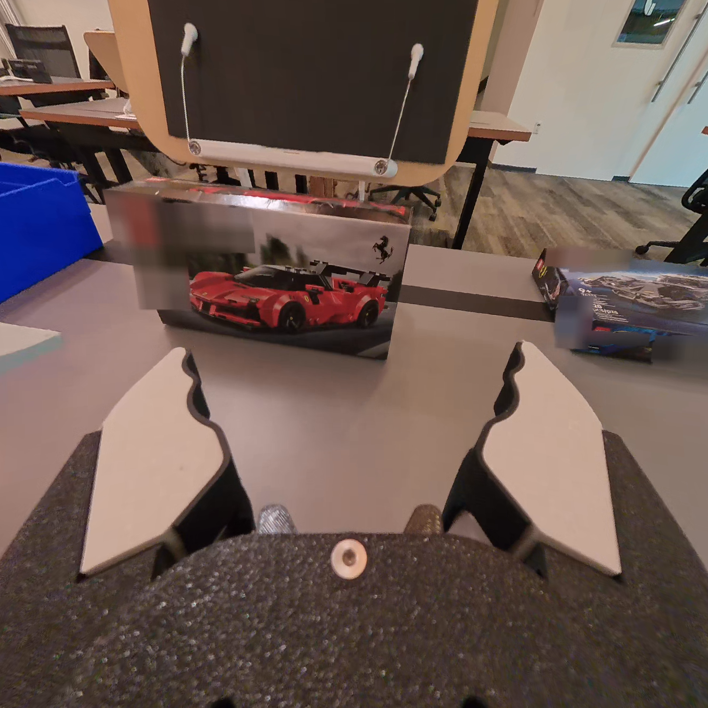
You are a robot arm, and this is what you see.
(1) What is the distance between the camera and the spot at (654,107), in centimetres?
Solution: 324
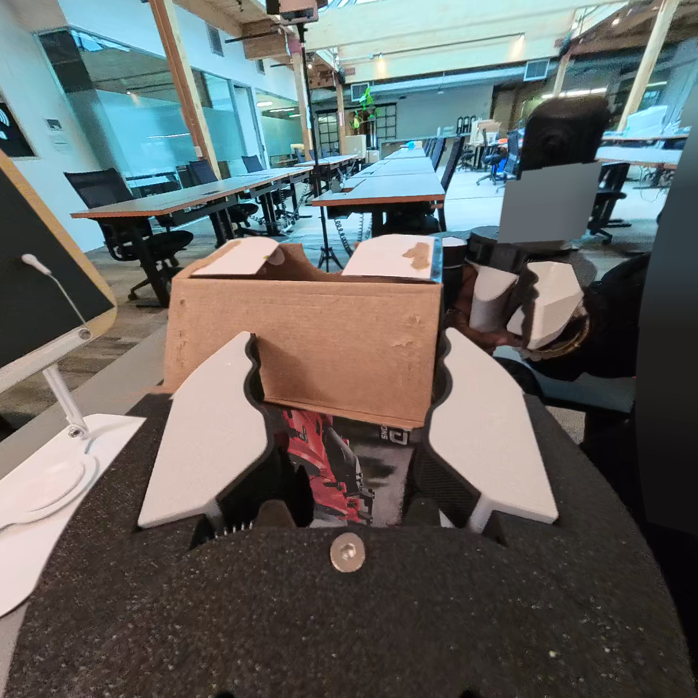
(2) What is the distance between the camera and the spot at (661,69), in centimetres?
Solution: 496
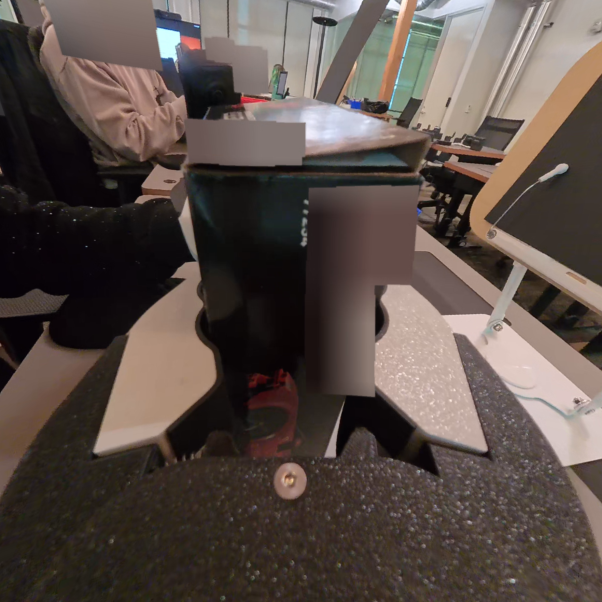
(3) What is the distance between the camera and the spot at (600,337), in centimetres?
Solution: 153
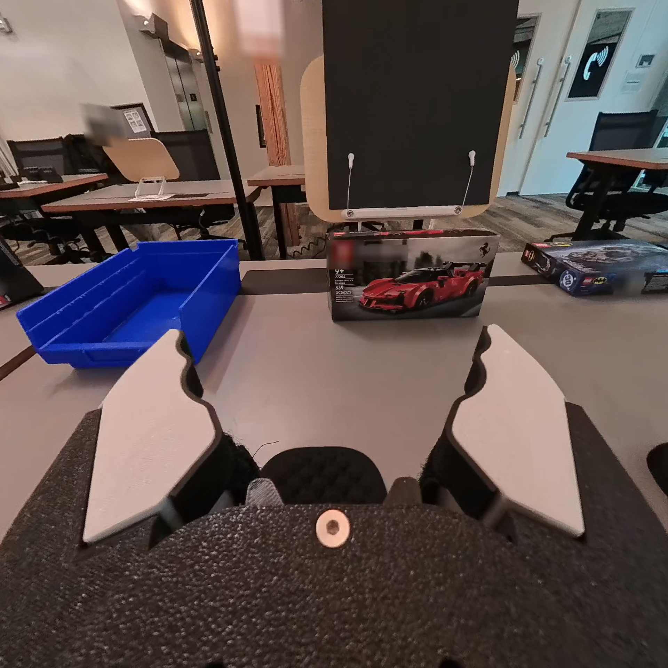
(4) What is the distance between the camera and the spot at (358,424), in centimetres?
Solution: 33
